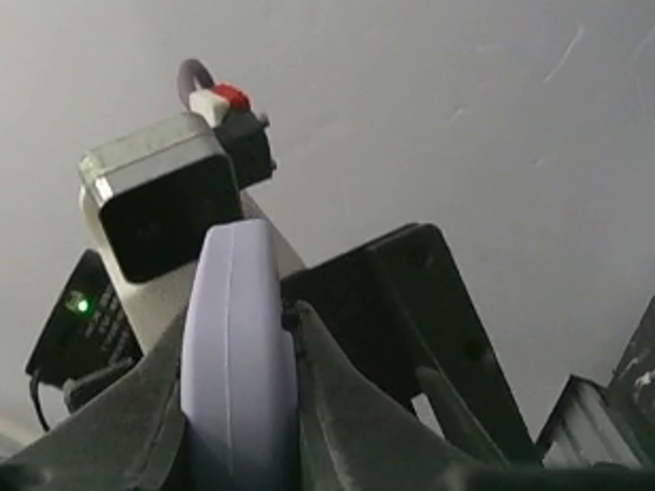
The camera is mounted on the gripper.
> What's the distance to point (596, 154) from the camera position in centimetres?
75.5
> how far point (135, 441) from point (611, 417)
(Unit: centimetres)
68.8
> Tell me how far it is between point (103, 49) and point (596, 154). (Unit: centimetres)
45.7
